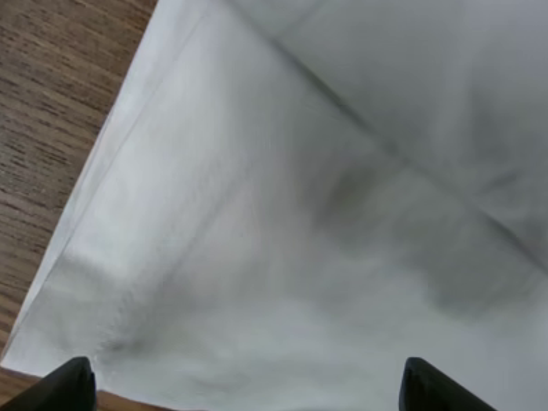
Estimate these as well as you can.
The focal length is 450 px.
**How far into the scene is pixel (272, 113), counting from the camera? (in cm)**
9.6 centimeters.

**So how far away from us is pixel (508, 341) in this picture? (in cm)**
13.1 centimeters.

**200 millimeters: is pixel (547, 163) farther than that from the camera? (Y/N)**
N.

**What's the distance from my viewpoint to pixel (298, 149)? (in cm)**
10.0 centimeters.

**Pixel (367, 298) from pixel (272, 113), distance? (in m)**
0.057 meters.

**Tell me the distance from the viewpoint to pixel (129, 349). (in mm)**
121 millimeters.

